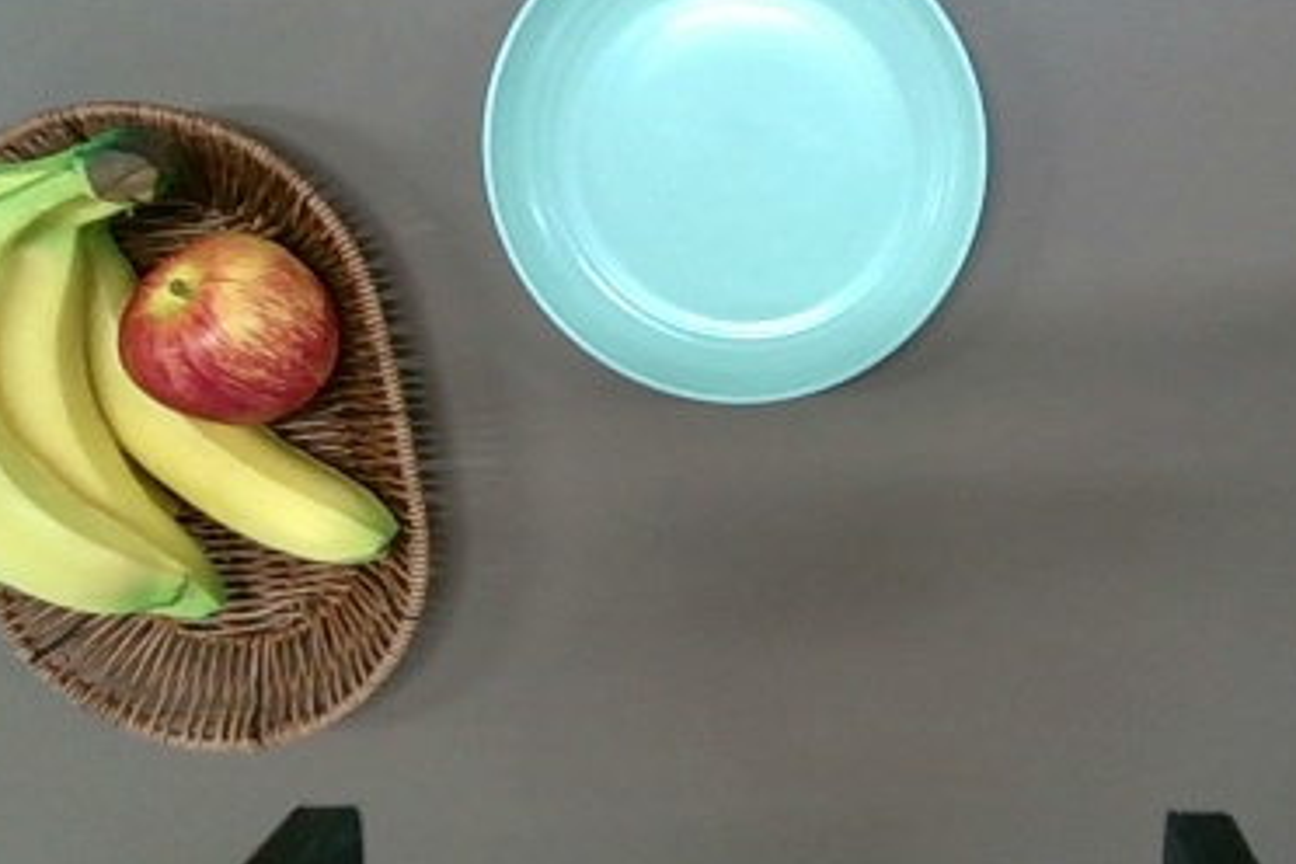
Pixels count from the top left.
(1) Of the red-yellow apple and the mint-green plate at (740, 155), which is physically wider?
Solution: The mint-green plate
(2) For moving the mint-green plate at (740, 155) to the brown wicker basket at (311, 635), state the direction in the image: up or down.
Solution: Down
(3) Reply with right or left: which side of the brown wicker basket at (311, 635) is the mint-green plate at (740, 155) on in the image?
Solution: Right
(4) Toward which side of the frame must the mint-green plate at (740, 155) be moved to get to the red-yellow apple? Say left or right.
Solution: Left
(5) Considering only the image's vertical axis, to reach the mint-green plate at (740, 155), which way does the red-yellow apple need to move?
Solution: Up
